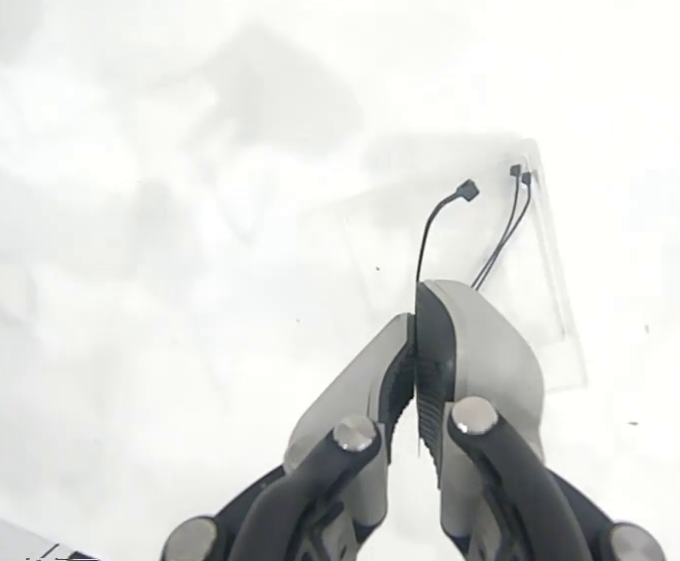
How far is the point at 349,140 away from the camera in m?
0.20

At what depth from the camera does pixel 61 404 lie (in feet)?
1.00

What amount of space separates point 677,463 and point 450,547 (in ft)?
0.42

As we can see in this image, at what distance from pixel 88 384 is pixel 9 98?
16.0cm

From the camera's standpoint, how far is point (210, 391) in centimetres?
26.5

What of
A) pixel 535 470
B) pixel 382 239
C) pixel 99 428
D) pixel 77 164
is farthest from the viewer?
pixel 99 428

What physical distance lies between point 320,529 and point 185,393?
216 mm

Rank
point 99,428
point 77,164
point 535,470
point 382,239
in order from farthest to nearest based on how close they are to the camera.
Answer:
point 99,428 > point 77,164 > point 382,239 > point 535,470

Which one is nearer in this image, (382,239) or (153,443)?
(382,239)

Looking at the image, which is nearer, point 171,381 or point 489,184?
point 489,184

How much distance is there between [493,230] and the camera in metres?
0.19

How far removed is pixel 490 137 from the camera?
183 mm

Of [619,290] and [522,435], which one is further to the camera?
[619,290]

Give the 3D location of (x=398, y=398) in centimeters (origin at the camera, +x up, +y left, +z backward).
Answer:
(-2.8, -1.4, -10.0)

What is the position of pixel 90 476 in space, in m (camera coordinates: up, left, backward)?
(-0.131, 0.160, -0.316)

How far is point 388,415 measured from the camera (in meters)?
0.09

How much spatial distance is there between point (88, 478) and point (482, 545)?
1.042ft

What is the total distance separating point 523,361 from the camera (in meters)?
0.09

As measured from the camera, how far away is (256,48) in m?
0.21

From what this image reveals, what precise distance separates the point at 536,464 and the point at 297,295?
17.0cm

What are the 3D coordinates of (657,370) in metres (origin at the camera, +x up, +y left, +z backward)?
(-0.041, -0.143, -0.175)

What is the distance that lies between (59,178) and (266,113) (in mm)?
126

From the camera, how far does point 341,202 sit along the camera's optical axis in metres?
0.21
